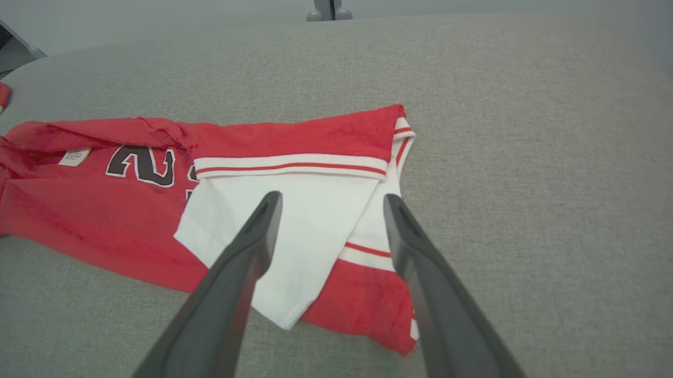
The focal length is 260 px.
1. Find the distance between the spot at pixel (497, 82) and the camera. Answer in a sentence.
It's roughly 25.5cm from the lens.
2. For this image, determine the depth of the spot at pixel (507, 264). Answer in a sentence.
I'd estimate 17.6cm.
3. in the picture how much farther away the spot at pixel (152, 120) is than the white panel located at (294, 220)
Answer in a sentence.
The gap is 4.3cm.
4. How far away from the viewer does the spot at pixel (312, 194) sit? Tell me briefly.
20.4cm or so.
